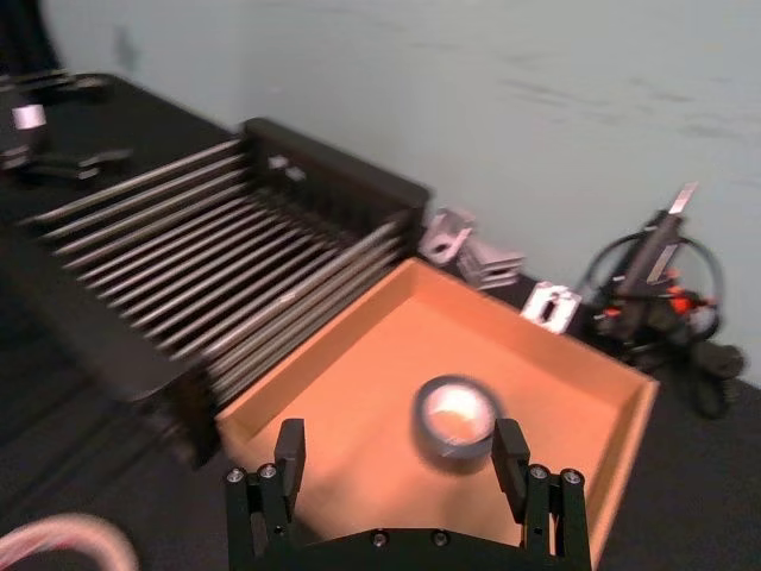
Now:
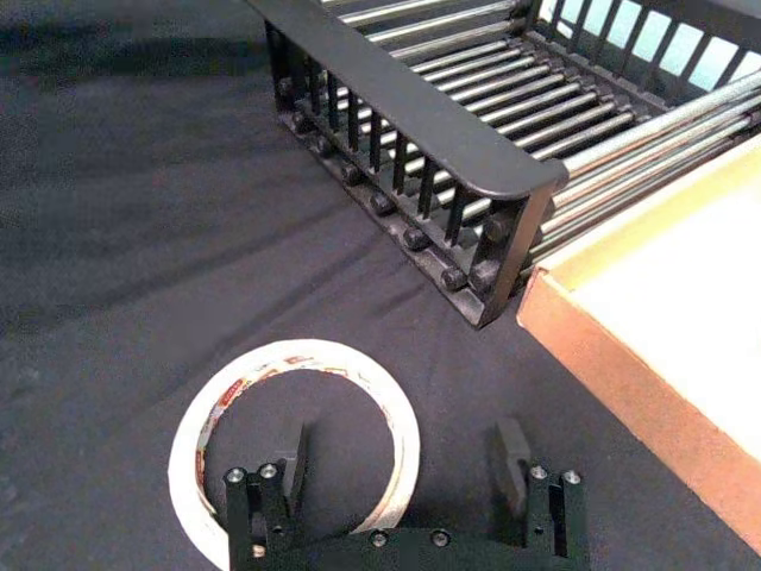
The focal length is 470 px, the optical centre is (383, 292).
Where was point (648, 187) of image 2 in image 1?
[316, 326]
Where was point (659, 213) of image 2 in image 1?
[330, 343]
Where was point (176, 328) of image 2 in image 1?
out of view
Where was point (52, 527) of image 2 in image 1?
out of view
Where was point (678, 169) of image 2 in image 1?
[342, 305]
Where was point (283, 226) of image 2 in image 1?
[27, 416]
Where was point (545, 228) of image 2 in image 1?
[222, 387]
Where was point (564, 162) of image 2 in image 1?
[206, 350]
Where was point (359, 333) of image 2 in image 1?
[92, 502]
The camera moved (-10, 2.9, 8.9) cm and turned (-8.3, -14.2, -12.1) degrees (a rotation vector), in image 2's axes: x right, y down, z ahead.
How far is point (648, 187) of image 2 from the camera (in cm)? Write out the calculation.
Match in image 1: (316, 326)
Lens distortion: small
Without the rotation = (316, 326) rotated by (8.3, 14.2, 12.1) degrees = (434, 256)
Parallax in x = 434 - 648 = -214 px
Pixels from centre = 434 - 383 = 51 px
Depth = (focal length · move right - pixels from centre · move ahead) / parallax = (470 · (-10) - 51 · 8.9) / (-214) = (-4700 - 453.9) / (-214) = -5153.9 / (-214) = 24.1 cm
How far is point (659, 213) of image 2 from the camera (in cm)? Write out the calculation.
Match in image 1: (330, 343)
Lens distortion: small
Without the rotation = (330, 343) rotated by (8.3, 14.2, 12.1) degrees = (444, 275)
Parallax in x = 444 - 659 = -215 px
Pixels from centre = 444 - 383 = 61 px
Depth = (focal length · move right - pixels from centre · move ahead) / parallax = (470 · (-10) - 61 · 8.9) / (-215) = (-4700 - 542.9) / (-215) = -5242.9 / (-215) = 24.4 cm
